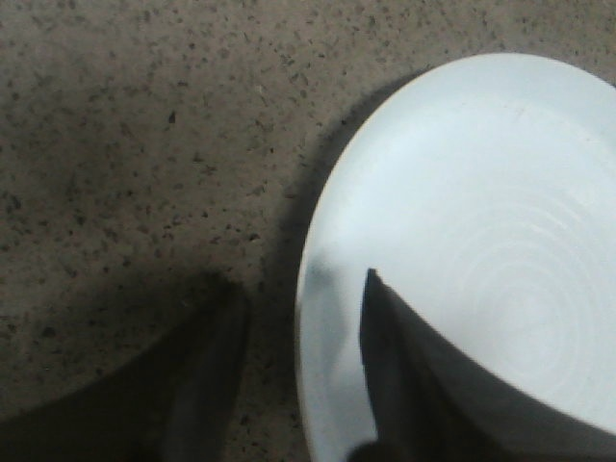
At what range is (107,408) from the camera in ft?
0.223

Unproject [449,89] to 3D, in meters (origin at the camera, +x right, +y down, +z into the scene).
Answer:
(0.045, -0.039, 0.152)

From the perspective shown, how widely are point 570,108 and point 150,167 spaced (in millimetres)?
150

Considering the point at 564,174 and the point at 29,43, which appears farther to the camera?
the point at 564,174

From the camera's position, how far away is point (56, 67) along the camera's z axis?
0.128 metres

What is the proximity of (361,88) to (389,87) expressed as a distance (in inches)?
0.43

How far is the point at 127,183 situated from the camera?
12.9 centimetres

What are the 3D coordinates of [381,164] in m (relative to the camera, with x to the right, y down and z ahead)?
(0.022, -0.014, 0.142)

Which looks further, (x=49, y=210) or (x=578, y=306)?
(x=578, y=306)

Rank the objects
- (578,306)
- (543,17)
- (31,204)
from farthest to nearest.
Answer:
1. (543,17)
2. (578,306)
3. (31,204)

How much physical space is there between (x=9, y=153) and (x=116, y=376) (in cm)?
7.4

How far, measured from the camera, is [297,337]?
117 millimetres

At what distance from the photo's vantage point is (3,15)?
12.6 cm

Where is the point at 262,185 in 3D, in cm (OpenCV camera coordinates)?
(-1.4, -0.7, 14.1)

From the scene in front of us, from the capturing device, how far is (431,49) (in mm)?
175

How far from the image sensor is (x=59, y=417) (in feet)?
0.214

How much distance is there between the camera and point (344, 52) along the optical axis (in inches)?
6.35

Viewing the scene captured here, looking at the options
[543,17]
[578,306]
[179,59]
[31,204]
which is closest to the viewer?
[31,204]

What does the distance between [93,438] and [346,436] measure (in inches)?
3.23

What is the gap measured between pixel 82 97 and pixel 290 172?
6.1 centimetres

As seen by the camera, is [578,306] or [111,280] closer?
[111,280]

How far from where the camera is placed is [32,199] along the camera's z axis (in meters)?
0.120
